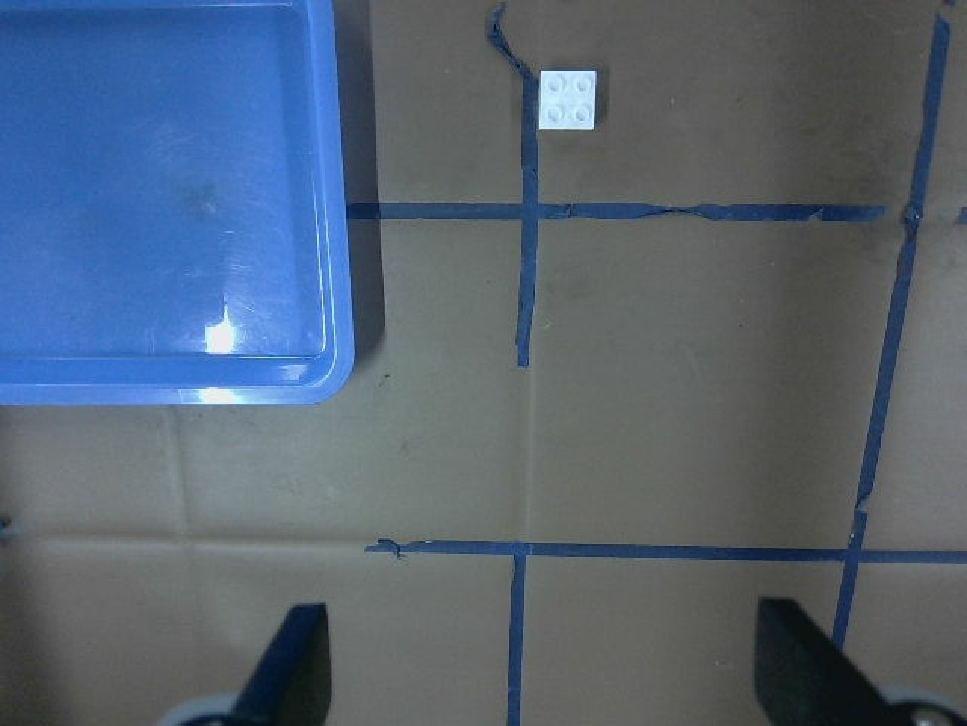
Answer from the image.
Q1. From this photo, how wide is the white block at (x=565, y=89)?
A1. The width across the white block at (x=565, y=89) works out to 31 mm.

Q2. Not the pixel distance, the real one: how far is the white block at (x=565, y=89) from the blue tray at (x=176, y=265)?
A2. The distance of the white block at (x=565, y=89) from the blue tray at (x=176, y=265) is about 272 mm.

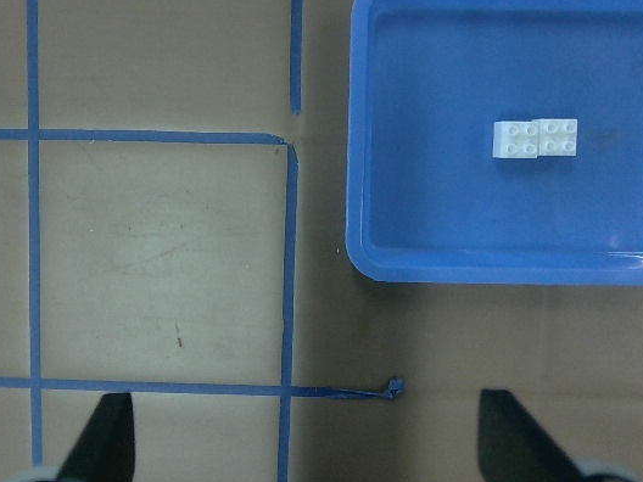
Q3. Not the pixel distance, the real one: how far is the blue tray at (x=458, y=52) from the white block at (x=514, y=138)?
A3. The distance of the blue tray at (x=458, y=52) from the white block at (x=514, y=138) is about 90 mm.

